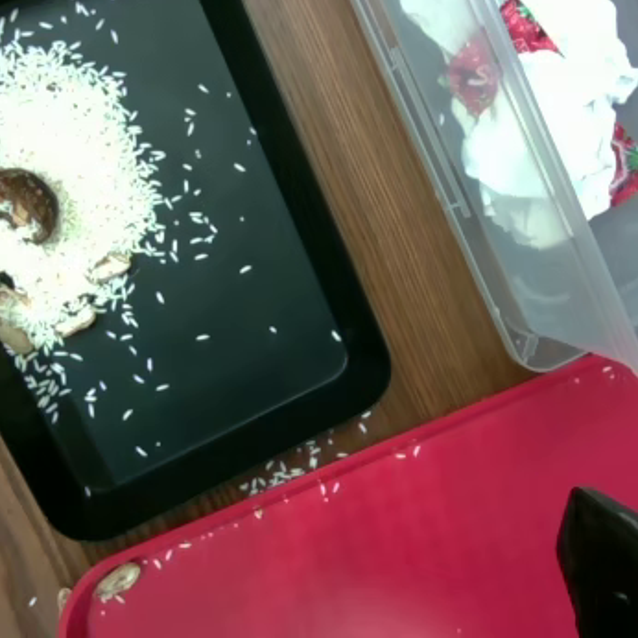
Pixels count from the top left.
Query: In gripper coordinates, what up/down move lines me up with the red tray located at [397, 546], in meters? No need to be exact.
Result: 0.22 m down
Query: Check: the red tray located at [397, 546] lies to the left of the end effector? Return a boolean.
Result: false
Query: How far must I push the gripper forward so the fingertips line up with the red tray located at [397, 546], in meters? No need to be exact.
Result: 0.19 m
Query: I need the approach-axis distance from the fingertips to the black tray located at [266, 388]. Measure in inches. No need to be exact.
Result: 8 in
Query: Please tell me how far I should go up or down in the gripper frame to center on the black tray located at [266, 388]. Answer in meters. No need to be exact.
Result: 0.12 m down
